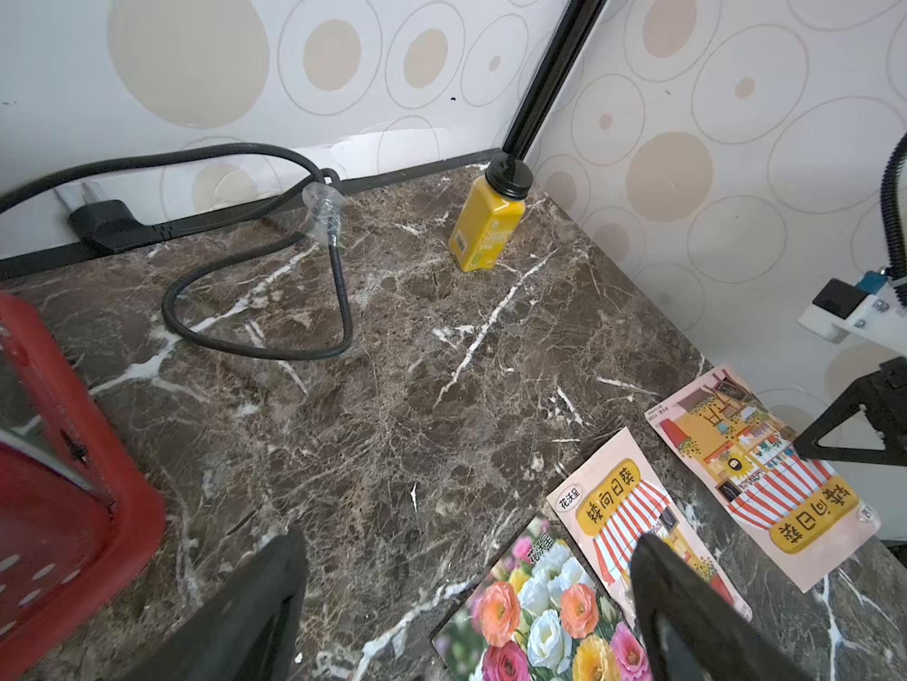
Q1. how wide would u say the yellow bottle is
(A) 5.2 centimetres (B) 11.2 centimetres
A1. (A)

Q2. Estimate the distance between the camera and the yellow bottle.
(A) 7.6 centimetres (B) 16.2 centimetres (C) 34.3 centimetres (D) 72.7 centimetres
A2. (C)

